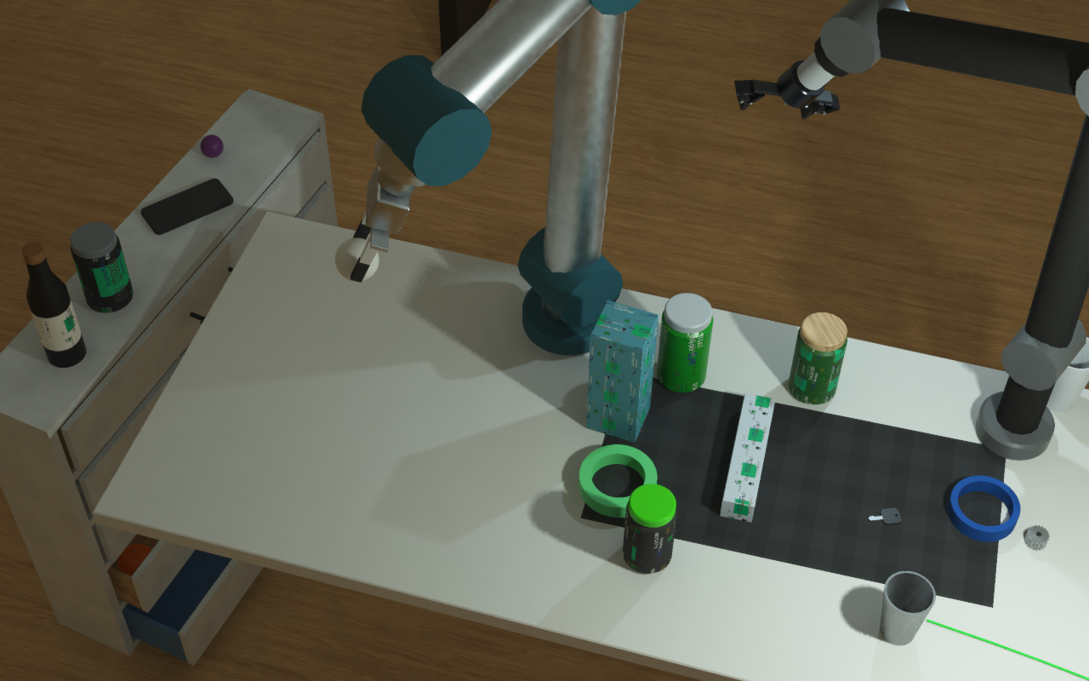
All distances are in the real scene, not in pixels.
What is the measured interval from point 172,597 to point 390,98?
1411 millimetres

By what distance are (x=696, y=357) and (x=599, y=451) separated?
0.198 meters

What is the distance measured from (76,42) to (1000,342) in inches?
92.98

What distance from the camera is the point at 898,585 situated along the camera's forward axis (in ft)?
6.791

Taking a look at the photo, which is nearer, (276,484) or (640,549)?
(640,549)

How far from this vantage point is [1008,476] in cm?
227.1

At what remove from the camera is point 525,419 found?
7.650 ft

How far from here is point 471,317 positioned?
8.074 feet

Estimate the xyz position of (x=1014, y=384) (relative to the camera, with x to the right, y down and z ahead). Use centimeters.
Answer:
(65.3, 6.1, 221.9)

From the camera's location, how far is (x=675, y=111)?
387.3 cm

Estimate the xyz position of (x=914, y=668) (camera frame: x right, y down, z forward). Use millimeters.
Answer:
(478, 424, 2068)

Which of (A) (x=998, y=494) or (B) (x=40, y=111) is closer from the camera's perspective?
(A) (x=998, y=494)

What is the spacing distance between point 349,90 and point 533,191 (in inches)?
22.52

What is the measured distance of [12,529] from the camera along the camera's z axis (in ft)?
10.042

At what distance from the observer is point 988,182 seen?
12.193ft

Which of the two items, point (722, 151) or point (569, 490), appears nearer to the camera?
point (569, 490)

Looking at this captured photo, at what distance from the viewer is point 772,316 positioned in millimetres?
3437
